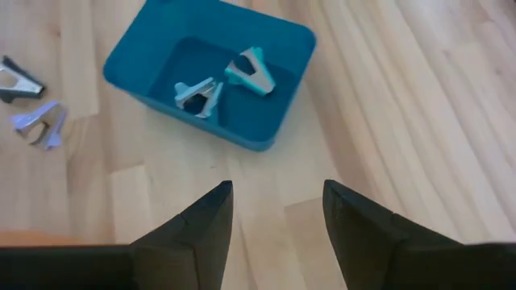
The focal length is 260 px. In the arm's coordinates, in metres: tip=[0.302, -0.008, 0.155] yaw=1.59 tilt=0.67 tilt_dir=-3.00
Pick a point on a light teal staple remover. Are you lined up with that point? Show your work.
Light teal staple remover: at (259, 81)
Spot straight below the gripper: (281, 212)
Gap right in the image ≈ -0.020 m
Gap up in the image ≈ 0.141 m
Image right, in the arm's axes = (cos(yaw), sin(yaw)) = (cos(1.59), sin(1.59)) = (-0.019, 1.000)
Image up, in the arm's axes = (-sin(yaw), cos(yaw)) = (-1.000, -0.019)
Move = gap right × image right + gap up × image up = -0.020 × (-0.019, 1.000) + 0.141 × (-1.000, -0.019) = (-0.141, -0.023) m
New position = tip + move = (0.302, -0.008) + (-0.141, -0.023) = (0.161, -0.031) m
Length of the move = √((-0.141)² + (-0.023)²) = 0.143 m
Lined up (within 0.02 m)? 0.143 ≥ 0.02, so no
